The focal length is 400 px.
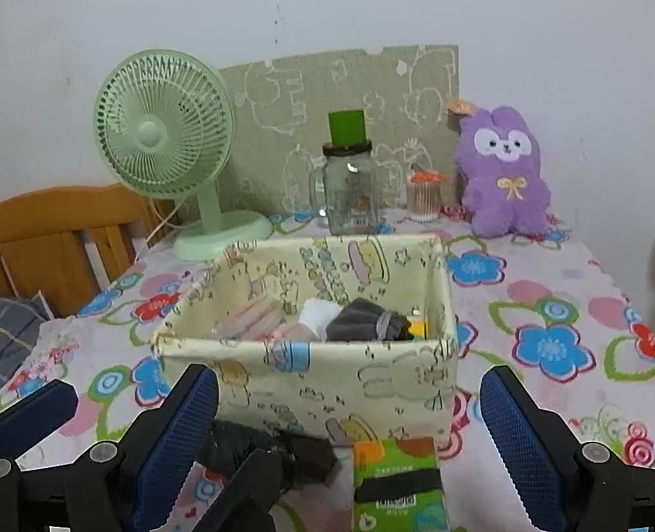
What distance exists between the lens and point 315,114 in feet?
2.13

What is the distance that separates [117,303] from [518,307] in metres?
0.51

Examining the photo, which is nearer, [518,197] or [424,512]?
[424,512]

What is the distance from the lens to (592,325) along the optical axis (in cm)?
33.2

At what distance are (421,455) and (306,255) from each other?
0.20m

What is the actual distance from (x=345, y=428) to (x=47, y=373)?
0.36m

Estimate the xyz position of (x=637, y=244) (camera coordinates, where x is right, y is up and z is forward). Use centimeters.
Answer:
(63.4, 4.5, 63.6)

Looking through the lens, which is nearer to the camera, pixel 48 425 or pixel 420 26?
pixel 48 425

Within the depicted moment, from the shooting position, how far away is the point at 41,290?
0.92 m

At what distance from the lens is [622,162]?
57.6cm

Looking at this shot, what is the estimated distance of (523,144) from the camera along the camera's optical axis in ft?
1.73

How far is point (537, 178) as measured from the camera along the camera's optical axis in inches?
20.41

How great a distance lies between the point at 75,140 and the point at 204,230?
0.43m

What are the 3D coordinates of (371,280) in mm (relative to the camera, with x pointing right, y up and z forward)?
(39, -13, 354)

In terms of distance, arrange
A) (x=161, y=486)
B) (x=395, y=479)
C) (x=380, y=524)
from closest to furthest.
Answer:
(x=161, y=486), (x=380, y=524), (x=395, y=479)

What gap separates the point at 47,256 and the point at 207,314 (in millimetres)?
841

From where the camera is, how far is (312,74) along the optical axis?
618 mm

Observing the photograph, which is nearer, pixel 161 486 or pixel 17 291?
pixel 161 486

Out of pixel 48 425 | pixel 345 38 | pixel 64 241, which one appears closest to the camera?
pixel 48 425

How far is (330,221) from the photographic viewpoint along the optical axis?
58.2 cm

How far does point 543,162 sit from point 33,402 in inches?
29.08

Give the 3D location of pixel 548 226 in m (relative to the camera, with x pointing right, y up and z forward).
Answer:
(0.323, 0.058, 0.519)

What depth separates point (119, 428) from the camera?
29.8 cm
